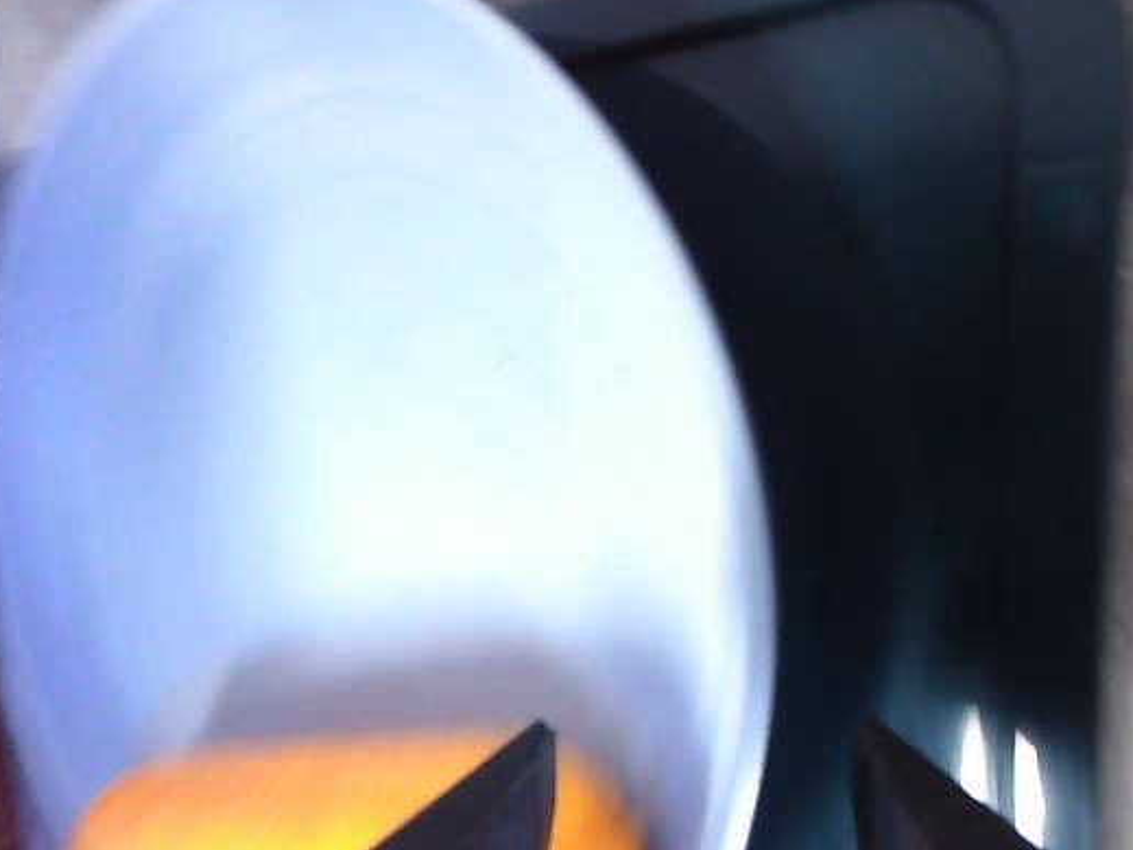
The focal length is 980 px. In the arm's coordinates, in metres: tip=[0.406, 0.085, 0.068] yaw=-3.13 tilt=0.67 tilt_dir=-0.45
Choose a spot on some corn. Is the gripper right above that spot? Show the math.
Corn: pixel (311, 844)
Where the gripper would land: (833, 694)
Gap right in the picture ~ -0.062 m
Gap up in the picture ~ -0.023 m
Picture right, in the arm's axes = (cos(yaw), sin(yaw)) = (cos(-3.13), sin(-3.13)) = (-1.000, -0.012)
Picture up, in the arm's axes = (-sin(yaw), cos(yaw)) = (0.012, -1.000)
Move = gap right * picture right + gap up * picture up = -0.062 * (-1.000, -0.012) + (-0.023) * (0.012, -1.000) = (0.062, 0.024) m
Goal = tip + move = (0.406, 0.085) + (0.062, 0.024) = (0.468, 0.109) m
Distance to move = sqrt(0.062**2 + 0.024**2) = 0.066 m
Lined up (within 0.02 m)? 0.066 >= 0.02, so no
